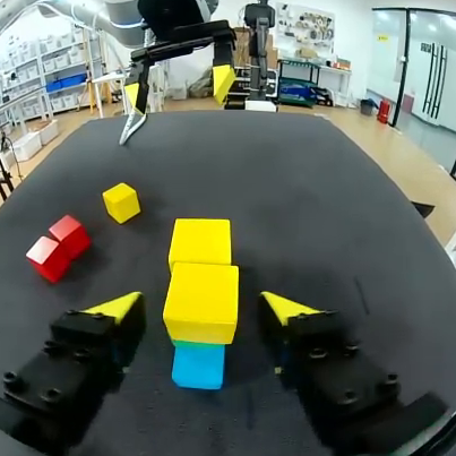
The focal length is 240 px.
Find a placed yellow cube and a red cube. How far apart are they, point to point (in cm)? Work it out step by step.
Placed yellow cube: pixel (200, 240), depth: about 12.2 cm
Red cube: pixel (68, 230), depth: about 21.1 cm
Gap across the image: about 13.8 cm
Depth gap = 21.1 - 12.2 = 8.9 cm
Total distance = sqrt(gap across the image^2 + depth gap^2) = sqrt(13.8^2 + 8.9^2) = 16.4 cm
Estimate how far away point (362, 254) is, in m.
0.22
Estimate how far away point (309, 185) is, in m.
0.32
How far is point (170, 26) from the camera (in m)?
0.23
